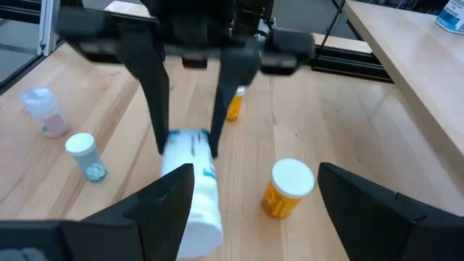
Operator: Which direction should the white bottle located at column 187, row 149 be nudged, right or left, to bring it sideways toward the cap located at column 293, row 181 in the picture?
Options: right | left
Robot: right
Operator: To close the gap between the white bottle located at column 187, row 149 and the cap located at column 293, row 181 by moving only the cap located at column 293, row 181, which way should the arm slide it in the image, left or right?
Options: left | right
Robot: left
